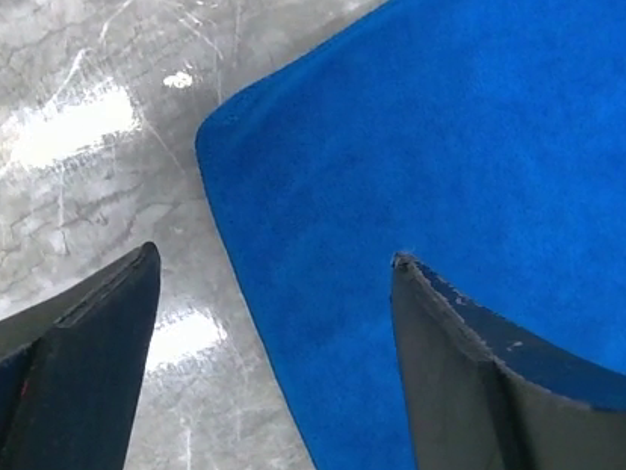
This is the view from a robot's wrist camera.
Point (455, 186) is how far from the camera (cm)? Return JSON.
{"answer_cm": 29.4}
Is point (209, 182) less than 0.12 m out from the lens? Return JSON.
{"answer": false}
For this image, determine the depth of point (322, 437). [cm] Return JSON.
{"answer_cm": 30.6}
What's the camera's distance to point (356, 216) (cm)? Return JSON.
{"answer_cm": 28.5}
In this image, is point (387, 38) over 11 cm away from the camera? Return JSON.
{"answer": true}
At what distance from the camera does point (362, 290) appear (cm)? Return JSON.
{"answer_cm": 29.4}
